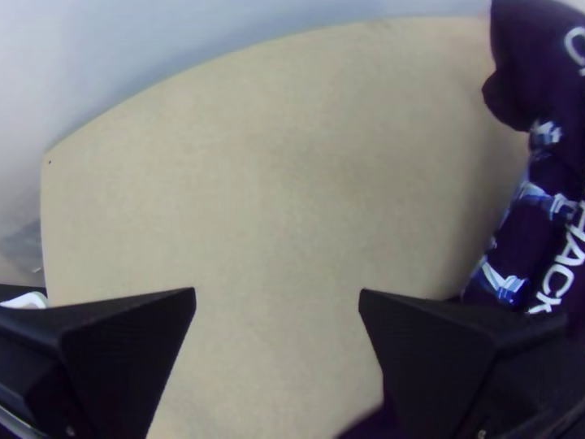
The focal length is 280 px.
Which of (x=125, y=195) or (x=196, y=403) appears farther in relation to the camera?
(x=125, y=195)

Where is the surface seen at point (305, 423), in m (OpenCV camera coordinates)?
(0.017, 0.209, 0.234)

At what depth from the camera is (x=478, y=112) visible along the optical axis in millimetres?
300

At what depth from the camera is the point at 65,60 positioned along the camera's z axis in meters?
0.238

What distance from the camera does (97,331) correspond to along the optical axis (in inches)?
1.89

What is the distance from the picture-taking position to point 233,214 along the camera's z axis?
28.8cm

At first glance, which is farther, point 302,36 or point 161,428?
point 302,36

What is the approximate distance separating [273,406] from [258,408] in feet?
0.051

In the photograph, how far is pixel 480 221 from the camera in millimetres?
269

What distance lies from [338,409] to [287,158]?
0.271 m

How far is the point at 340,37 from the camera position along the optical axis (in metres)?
0.339

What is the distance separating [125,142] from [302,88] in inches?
9.67

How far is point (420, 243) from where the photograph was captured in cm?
26.9

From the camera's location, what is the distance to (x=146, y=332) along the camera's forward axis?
68 millimetres

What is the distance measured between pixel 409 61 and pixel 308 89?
159 millimetres

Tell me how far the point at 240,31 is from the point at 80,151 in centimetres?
30.2

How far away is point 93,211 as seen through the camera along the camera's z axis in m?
0.303

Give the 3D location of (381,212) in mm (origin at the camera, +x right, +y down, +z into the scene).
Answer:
(92, -7, 279)

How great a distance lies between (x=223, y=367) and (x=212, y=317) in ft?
0.178

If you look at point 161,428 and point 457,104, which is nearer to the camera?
point 161,428

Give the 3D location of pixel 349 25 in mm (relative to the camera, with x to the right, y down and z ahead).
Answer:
(91, -293, 346)
